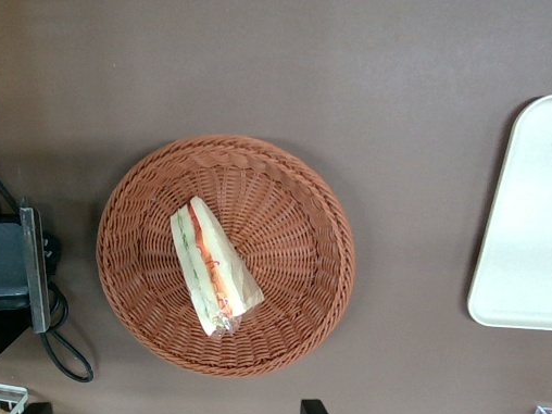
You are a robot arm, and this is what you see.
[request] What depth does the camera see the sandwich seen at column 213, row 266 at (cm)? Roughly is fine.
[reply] Somewhere near 44 cm.
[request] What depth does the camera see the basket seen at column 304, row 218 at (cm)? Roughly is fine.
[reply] Somewhere near 49 cm.
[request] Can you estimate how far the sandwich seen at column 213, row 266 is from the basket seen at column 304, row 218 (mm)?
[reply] Around 129 mm, point to point.
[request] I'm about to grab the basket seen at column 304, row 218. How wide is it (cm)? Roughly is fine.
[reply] I'd say 29 cm.
